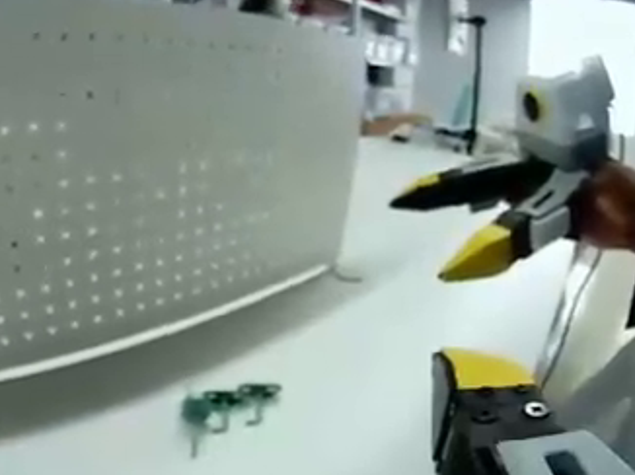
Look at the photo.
- Is the green hook assembly at (x=228, y=407) nearer to the point the photo was taken from than the pegboard mounting plate at (x=61, y=182)? Answer yes or no.
- No
- What is the distance between the camera and the spot at pixel (x=217, y=316)?
- Around 0.520 meters
- Of the spot at pixel (x=197, y=413) and the spot at pixel (x=150, y=298), which has the smaller depth?
- The spot at pixel (x=197, y=413)
- What's the z-distance of the spot at pixel (x=219, y=106) from the camera?
- Around 0.409 meters
- Compute the depth difference, the spot at pixel (x=224, y=281) minus the spot at pixel (x=277, y=396).
- Around 0.103 meters
- What depth does the camera see the spot at pixel (x=43, y=388) at?
- Around 0.328 meters
- Judging from the image, how far is the pegboard mounting plate at (x=61, y=182) from the green hook assembly at (x=228, y=407)?
- Around 0.265 meters
